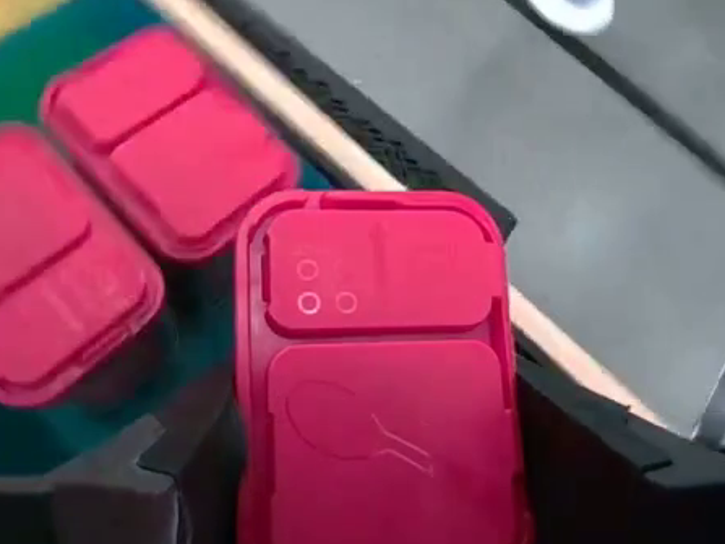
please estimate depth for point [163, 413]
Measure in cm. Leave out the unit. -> 7.2
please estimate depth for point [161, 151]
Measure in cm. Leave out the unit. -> 14.5
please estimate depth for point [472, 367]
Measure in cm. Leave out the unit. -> 8.7
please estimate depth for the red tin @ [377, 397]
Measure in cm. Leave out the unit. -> 8.3
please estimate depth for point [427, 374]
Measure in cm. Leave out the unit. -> 8.5
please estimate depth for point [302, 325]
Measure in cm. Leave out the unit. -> 8.4
